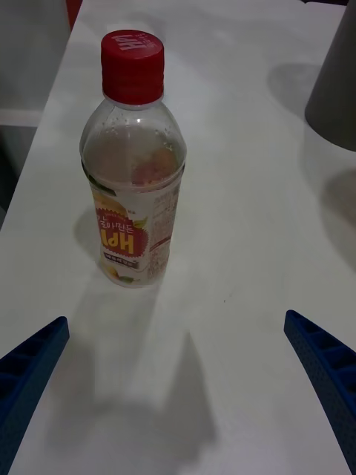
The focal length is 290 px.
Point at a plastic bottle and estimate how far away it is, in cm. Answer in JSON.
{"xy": [133, 179], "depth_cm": 16.3}
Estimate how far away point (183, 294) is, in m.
0.287
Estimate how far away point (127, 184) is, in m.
0.165
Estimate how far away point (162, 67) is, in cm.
13.8
